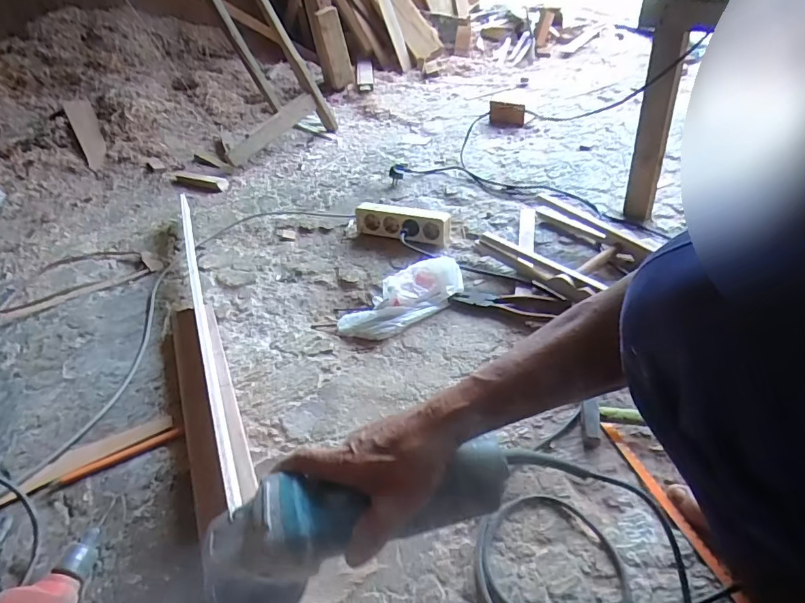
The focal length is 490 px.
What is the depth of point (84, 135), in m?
1.48
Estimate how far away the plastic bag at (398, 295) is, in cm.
82.3
